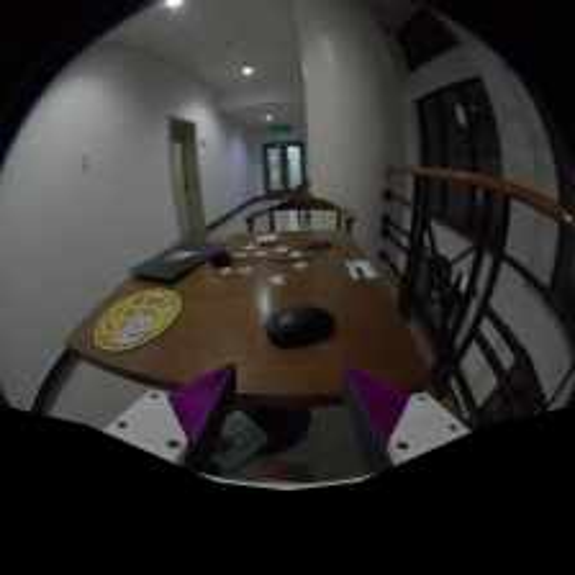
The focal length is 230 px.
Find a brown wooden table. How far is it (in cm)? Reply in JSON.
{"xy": [232, 347], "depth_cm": 32.2}
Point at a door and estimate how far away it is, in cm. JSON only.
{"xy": [281, 165], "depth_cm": 634.1}
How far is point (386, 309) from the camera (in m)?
0.387
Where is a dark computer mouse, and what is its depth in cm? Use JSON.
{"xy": [301, 324], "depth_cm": 32.1}
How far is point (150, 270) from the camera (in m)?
0.575
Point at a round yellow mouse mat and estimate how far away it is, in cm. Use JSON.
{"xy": [137, 319], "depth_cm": 38.3}
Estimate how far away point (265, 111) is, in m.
4.134
